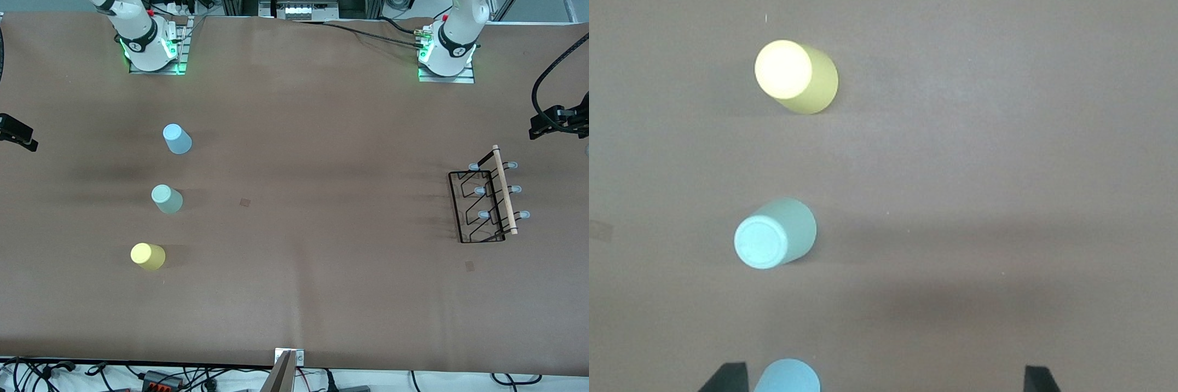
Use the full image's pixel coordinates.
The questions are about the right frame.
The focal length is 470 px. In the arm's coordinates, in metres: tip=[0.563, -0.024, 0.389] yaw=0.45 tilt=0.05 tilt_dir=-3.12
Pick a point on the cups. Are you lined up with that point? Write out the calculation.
Cups: pixel (774, 234)
Going straight down, the gripper lands at: (924, 224)
Gap right in the image ≈ -0.149 m
Gap up in the image ≈ 0.003 m
Image right, in the arm's axes = (cos(yaw), sin(yaw)) = (cos(0.45), sin(0.45)) = (0.900, 0.435)
Image up, in the arm's axes = (-sin(yaw), cos(yaw)) = (-0.435, 0.900)
Move = gap right × image right + gap up × image up = -0.149 × (0.900, 0.435) + 0.003 × (-0.435, 0.900) = (-0.135, -0.062) m
Target = tip + move = (0.563, -0.024) + (-0.135, -0.062) = (0.428, -0.086) m
Distance to move = √((-0.135)² + (-0.062)²) = 0.149 m
Lined up (within 0.02 m)? 0.149 ≥ 0.02, so no
